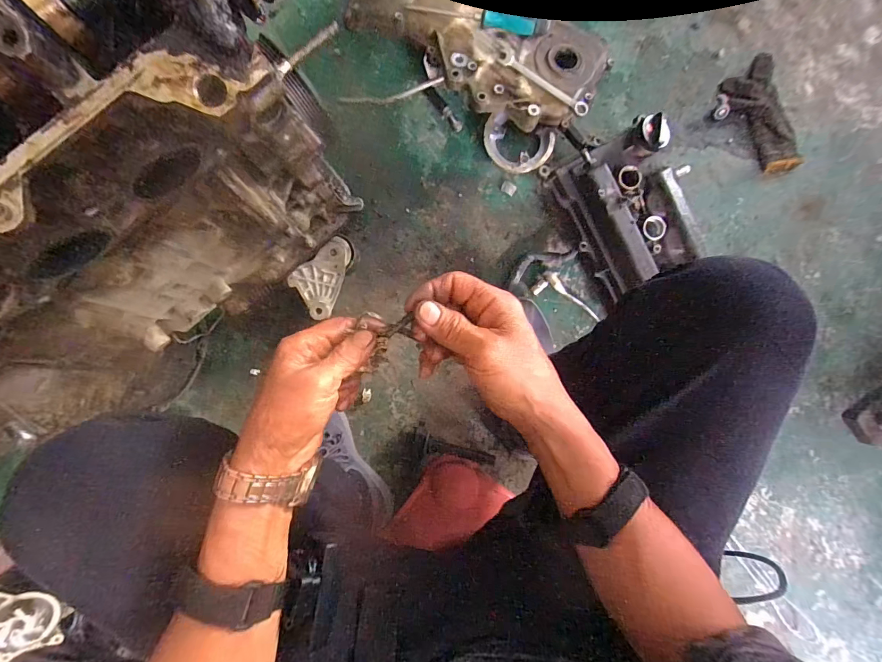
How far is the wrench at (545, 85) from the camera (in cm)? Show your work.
Opposite edges: (501, 53), (588, 112)
Physical size across the line of sight ≈ 16.5 cm
Size in the image = √((588 − 501)² + (112 − 53)²) = 105 px
Focal length ≈ 400 px
Depth = focal length × physical size / size in the image = 400 × 16.5 / 105 = 62.9 cm
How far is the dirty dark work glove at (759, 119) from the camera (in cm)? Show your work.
Opposite edges: (754, 57), (788, 172)
Physical size across the line of sight ≈ 20.8 cm
Size in the image = √((788 − 754)² + (172 − 57)²) = 120 px
Depth = focal length × physical size / size in the image = 400 × 20.8 / 120 = 69.3 cm
